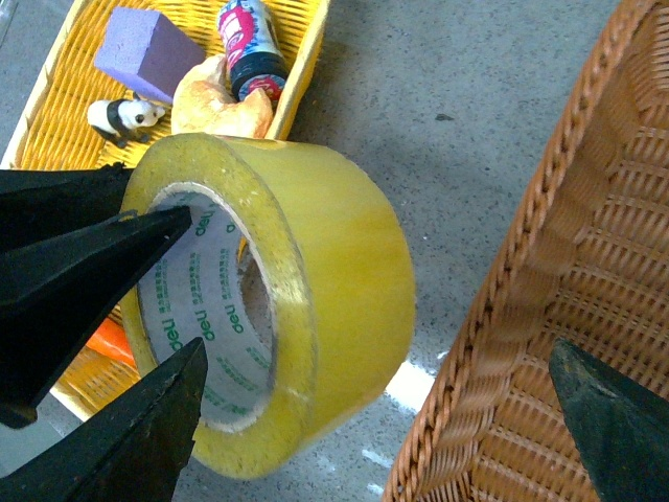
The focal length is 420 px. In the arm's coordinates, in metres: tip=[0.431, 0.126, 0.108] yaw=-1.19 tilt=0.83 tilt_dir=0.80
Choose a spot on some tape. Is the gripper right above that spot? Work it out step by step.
Tape: pixel (314, 261)
Spot straight below the gripper: (394, 349)
Error right in the picture ~ -0.012 m
Error up in the picture ~ 0.021 m
Picture right, in the arm's axes = (cos(yaw), sin(yaw)) = (cos(-1.19), sin(-1.19)) = (0.372, -0.928)
Picture up, in the arm's axes = (-sin(yaw), cos(yaw)) = (0.928, 0.372)
Move = error right * picture right + error up * picture up = -0.012 * (0.372, -0.928) + 0.021 * (0.928, 0.372) = (0.015, 0.019) m
New position = tip + move = (0.431, 0.126) + (0.015, 0.019) = (0.446, 0.145) m
Length of the move = sqrt(0.015**2 + 0.019**2) = 0.024 m
Lined up (within 0.02 m)? 0.024 >= 0.02, so no
